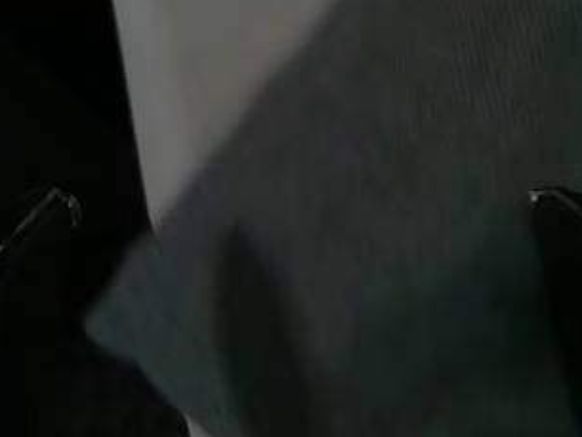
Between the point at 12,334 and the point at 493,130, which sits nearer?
the point at 12,334

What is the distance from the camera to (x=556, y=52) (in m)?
0.141

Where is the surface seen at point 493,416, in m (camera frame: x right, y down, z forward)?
(0.030, 0.030, 0.124)

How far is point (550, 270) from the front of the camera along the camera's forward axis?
0.111 meters

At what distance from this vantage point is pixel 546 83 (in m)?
0.138

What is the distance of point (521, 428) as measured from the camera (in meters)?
0.122

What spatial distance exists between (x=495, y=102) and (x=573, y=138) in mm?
14

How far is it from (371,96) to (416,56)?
0.043 feet

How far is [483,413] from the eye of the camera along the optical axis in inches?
4.90

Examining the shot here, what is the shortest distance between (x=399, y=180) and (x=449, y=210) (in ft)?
0.036

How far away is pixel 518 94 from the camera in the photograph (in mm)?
138

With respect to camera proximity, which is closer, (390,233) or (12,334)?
(12,334)

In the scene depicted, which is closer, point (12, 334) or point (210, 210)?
point (12, 334)

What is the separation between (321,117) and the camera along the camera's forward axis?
0.570 ft

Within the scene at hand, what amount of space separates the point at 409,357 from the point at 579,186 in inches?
1.61

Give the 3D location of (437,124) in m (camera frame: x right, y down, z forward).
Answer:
(0.026, -0.017, 0.141)

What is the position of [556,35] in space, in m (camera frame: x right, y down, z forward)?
(0.048, -0.034, 0.142)

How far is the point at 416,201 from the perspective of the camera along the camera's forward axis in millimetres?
143

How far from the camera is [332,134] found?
16.9 cm
